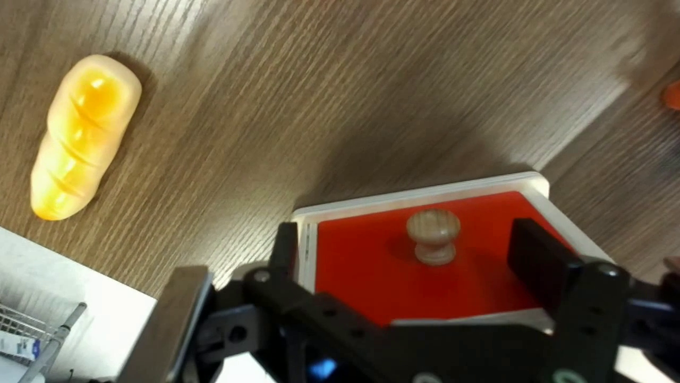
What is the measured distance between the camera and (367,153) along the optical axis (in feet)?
0.713

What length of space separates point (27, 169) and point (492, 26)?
261mm

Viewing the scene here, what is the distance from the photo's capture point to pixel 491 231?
0.613 feet

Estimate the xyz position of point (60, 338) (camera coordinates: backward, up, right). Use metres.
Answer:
(-1.083, -0.405, -0.776)

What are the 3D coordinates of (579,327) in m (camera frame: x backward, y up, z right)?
(-0.084, -0.029, 0.052)

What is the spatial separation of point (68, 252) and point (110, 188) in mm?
61

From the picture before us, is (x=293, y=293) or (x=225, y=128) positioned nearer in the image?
(x=293, y=293)

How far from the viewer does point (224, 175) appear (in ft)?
0.734

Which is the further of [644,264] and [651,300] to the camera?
[644,264]

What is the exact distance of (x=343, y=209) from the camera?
219 mm

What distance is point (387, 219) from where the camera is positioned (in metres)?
0.210

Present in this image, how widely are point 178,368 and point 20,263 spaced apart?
1.330 metres

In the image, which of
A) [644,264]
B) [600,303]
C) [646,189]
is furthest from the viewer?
[644,264]

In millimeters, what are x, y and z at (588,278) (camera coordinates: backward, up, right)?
(-106, -23, 67)

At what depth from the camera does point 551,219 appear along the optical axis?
0.183 meters

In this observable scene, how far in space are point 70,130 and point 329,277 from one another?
14.4cm

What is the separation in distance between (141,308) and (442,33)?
4.158 feet

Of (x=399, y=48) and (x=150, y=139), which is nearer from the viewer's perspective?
(x=399, y=48)

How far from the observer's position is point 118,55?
193mm

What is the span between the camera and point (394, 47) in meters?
0.191

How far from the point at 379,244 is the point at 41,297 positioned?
1.337 meters

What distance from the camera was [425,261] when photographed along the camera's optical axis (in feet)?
0.572

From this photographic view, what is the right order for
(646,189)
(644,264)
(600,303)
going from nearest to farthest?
1. (600,303)
2. (646,189)
3. (644,264)
